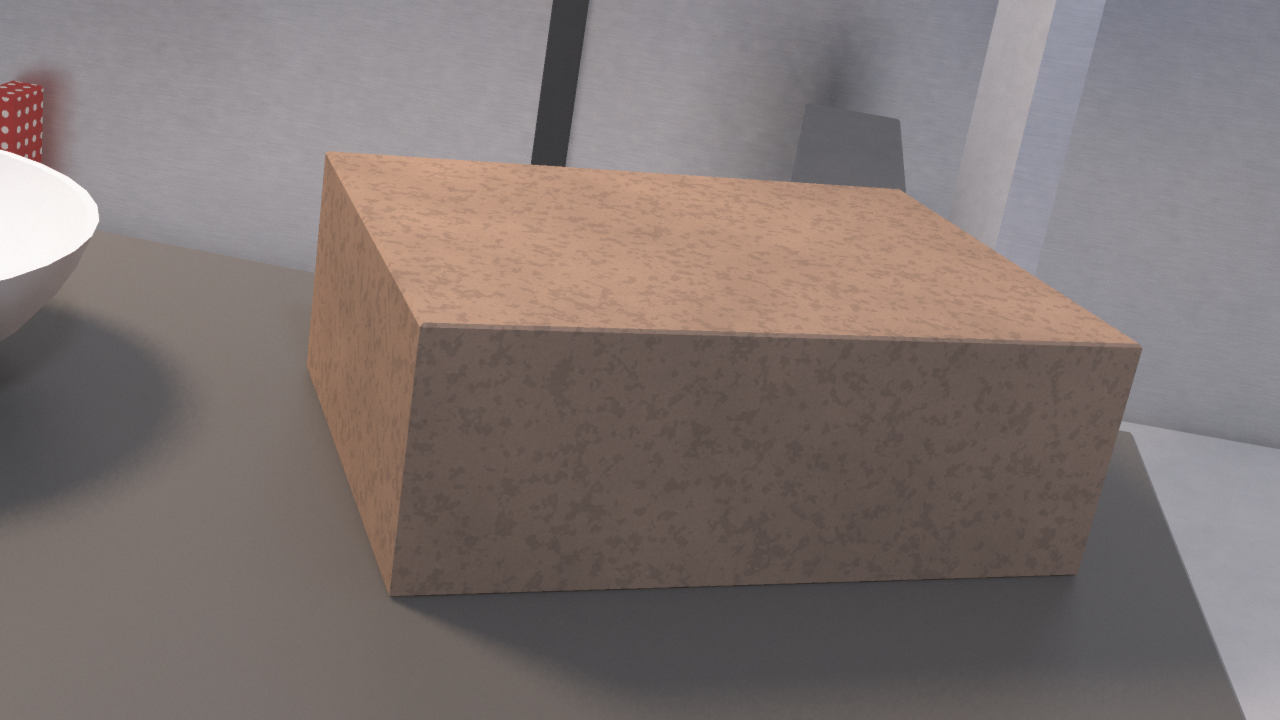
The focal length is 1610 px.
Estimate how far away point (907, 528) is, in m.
0.411
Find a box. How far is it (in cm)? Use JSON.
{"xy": [695, 383], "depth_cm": 37.3}
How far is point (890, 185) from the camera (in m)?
1.856
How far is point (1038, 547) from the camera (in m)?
0.428
